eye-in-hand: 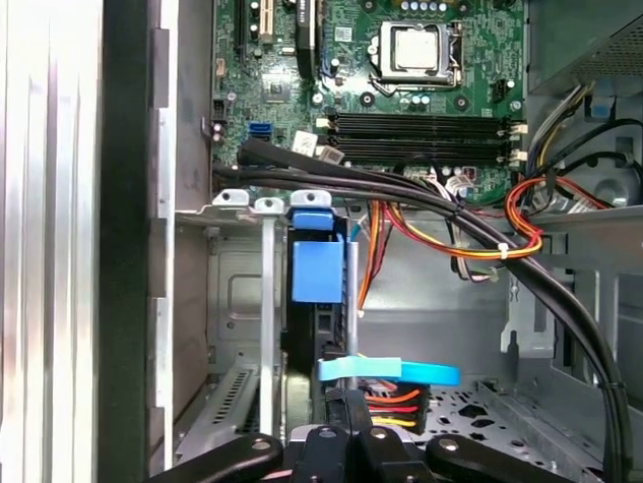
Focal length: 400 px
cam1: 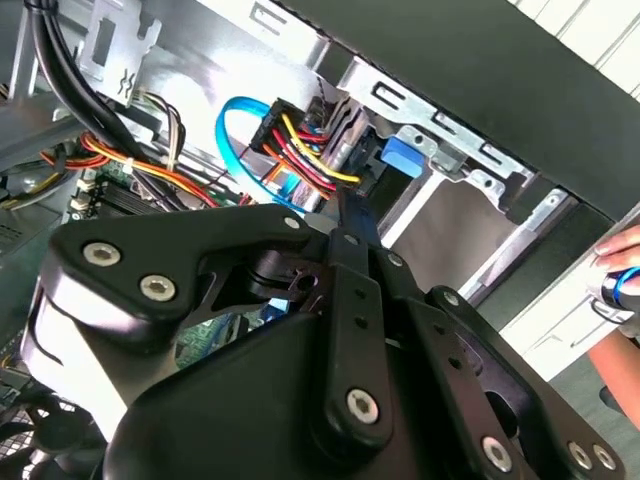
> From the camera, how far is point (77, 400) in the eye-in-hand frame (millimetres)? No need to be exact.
about 324 mm
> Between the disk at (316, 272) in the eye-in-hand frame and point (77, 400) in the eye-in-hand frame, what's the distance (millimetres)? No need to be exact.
about 276 mm
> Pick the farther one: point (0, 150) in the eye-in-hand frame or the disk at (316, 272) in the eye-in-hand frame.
point (0, 150) in the eye-in-hand frame
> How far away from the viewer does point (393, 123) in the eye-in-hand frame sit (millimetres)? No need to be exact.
about 308 mm
